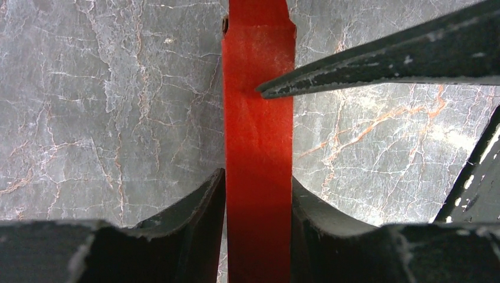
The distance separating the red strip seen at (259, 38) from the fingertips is 0.09 m.
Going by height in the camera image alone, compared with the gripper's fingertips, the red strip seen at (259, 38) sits higher.
